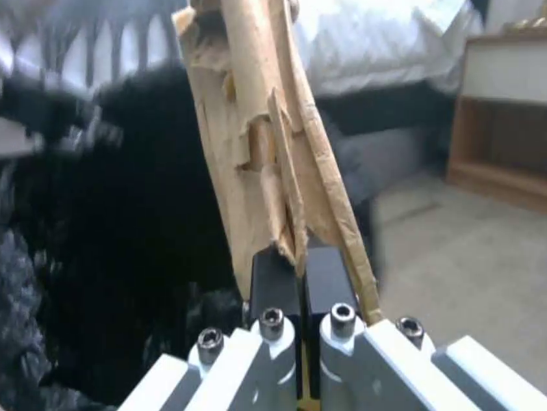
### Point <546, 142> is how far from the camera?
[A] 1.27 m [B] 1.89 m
[A]

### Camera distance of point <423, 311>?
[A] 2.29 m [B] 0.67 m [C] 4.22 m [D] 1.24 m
[B]

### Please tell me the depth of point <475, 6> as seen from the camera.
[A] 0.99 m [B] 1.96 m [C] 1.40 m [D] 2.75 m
[C]

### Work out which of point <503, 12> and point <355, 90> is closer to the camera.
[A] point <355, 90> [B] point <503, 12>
[A]

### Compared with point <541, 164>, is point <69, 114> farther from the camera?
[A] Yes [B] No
[B]

